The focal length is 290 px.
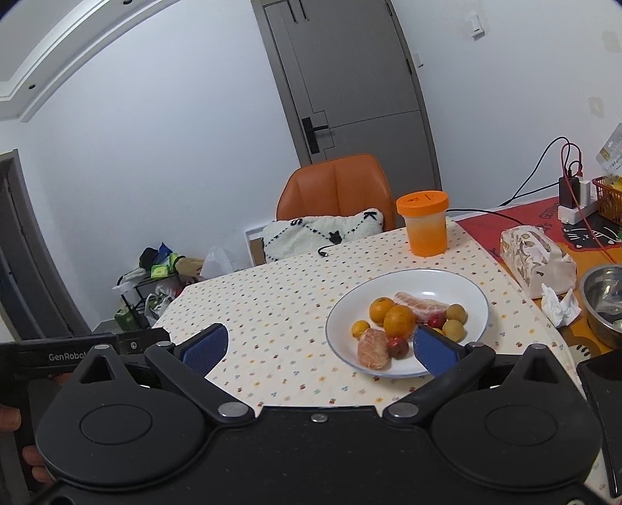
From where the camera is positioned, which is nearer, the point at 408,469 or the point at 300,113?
the point at 408,469

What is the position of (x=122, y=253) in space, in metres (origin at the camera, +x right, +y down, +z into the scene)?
(-1.620, -0.026, 1.992)

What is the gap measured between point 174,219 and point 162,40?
1352 mm

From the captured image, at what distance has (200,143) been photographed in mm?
1710

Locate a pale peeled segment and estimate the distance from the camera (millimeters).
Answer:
(420, 305), 363 millimeters

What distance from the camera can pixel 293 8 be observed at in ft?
4.432

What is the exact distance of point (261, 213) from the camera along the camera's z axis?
1.913 meters

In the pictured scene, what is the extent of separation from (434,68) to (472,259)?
1369 mm

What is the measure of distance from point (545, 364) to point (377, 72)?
1929 millimetres

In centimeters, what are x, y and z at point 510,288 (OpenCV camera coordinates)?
(27.7, 4.5, 35.5)

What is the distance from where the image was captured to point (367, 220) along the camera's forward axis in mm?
969

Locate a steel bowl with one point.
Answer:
(603, 303)

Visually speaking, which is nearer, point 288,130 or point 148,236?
point 288,130

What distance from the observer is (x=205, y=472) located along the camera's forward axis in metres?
0.037

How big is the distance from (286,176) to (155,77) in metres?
1.220

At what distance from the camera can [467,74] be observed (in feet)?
3.293

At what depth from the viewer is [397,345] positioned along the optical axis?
31.2 cm

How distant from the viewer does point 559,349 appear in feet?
0.761

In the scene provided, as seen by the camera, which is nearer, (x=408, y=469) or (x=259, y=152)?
(x=408, y=469)
